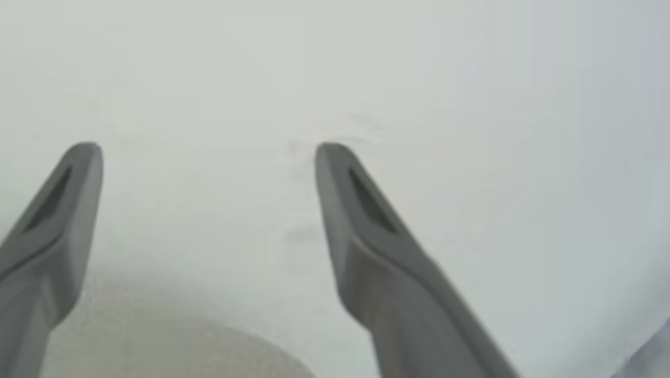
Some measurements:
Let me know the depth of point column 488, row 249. 26.8 in.
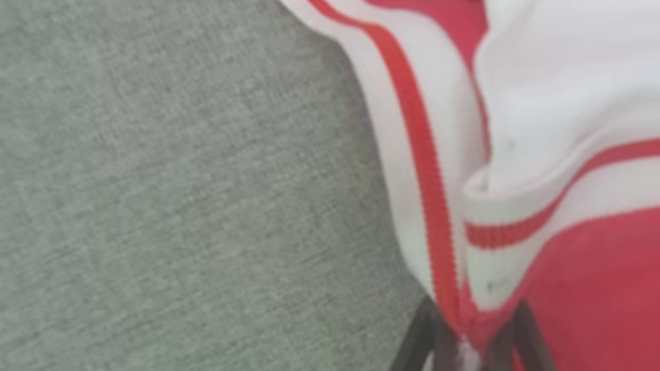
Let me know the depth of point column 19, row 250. 5.7 in.
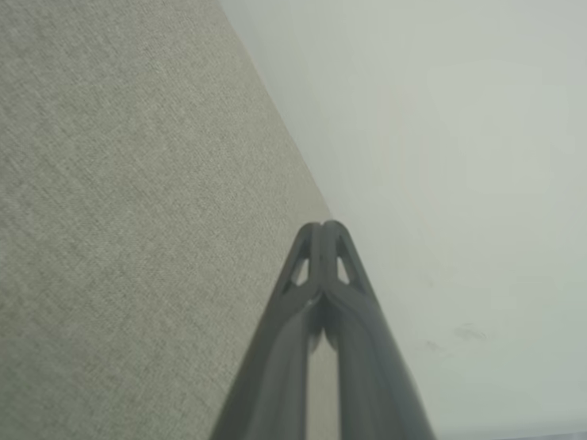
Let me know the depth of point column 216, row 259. 9.7 in.
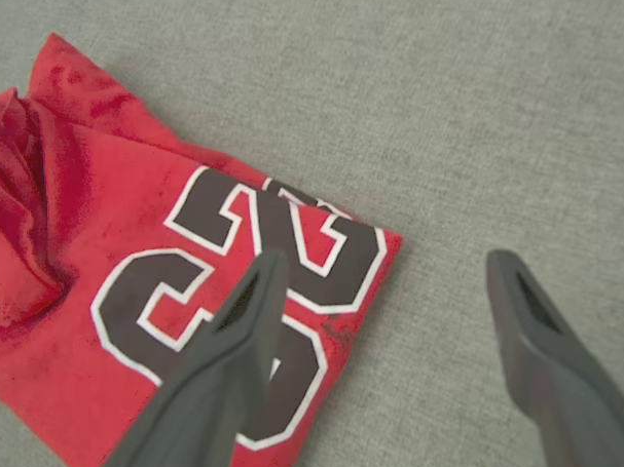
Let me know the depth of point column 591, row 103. 6.8 in.
